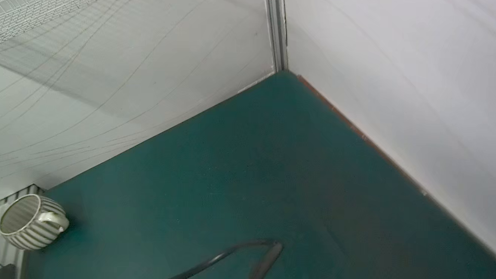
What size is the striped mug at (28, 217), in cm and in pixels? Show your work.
True size ≈ 11.3 cm
Endpoints: (14, 202), (51, 242)
Apparent size = sqrt((51 - 14)^2 + (242 - 202)^2) = 54 px
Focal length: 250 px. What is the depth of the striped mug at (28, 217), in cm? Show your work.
Distance = focal length * true size / apparent size = 250 * 11.3 / 54 = 52.3 cm
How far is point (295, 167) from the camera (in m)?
0.528
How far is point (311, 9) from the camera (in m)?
0.526
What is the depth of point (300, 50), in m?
0.633
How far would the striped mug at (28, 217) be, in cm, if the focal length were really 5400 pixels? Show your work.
Distance = focal length * true size / apparent size = 5400 * 11.3 / 54 = 1130.0 cm
